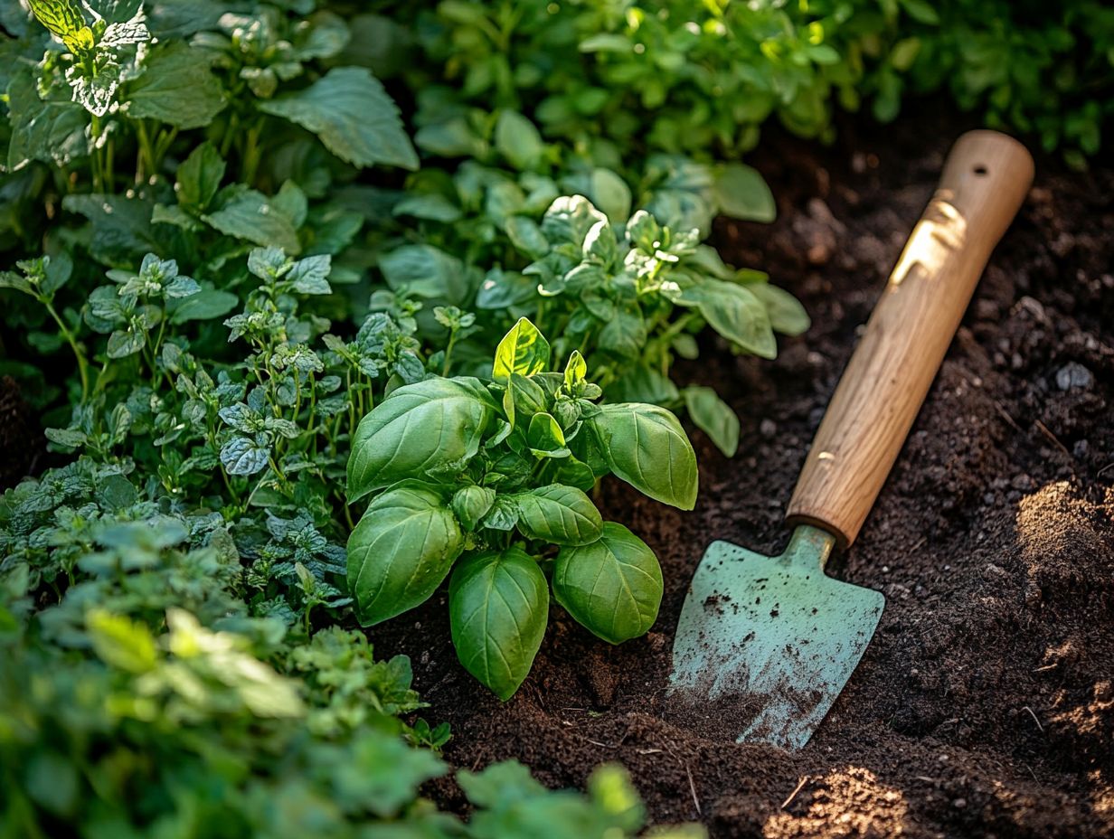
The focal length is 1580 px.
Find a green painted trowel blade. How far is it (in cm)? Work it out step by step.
Location: (772, 636)
Edges: (719, 706), (832, 537)
Span in pixels = sqrt((832 - 719)^2 + (706 - 537)^2) = 203 px
Real span ≈ 8.6 cm
Distance = focal length * real span / span in pixels = 1580 * 8.6 / 203 = 66.9 cm
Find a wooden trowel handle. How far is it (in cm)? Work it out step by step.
Location: (911, 332)
Edges: (817, 523), (1002, 135)
Span in pixels = sqrt((1002 - 817)^2 + (523 - 135)^2) = 430 px
Real span ≈ 20.2 cm
Distance = focal length * real span / span in pixels = 1580 * 20.2 / 430 = 74.2 cm
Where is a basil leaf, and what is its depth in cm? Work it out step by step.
Location: (498, 617)
Edges: (498, 554), (498, 696)
Span in pixels = 696 - 554 = 142 px
Real span ≈ 5.5 cm
Distance = focal length * real span / span in pixels = 1580 * 5.5 / 142 = 61.2 cm
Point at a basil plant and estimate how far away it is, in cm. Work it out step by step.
Location: (512, 504)
Edges: (347, 545), (695, 458)
Span in pixels = sqrt((695 - 347)^2 + (545 - 458)^2) = 359 px
Real span ≈ 14.2 cm
Distance = focal length * real span / span in pixels = 1580 * 14.2 / 359 = 62.5 cm
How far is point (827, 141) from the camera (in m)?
0.871
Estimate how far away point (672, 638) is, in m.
0.675
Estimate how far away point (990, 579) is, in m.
0.669
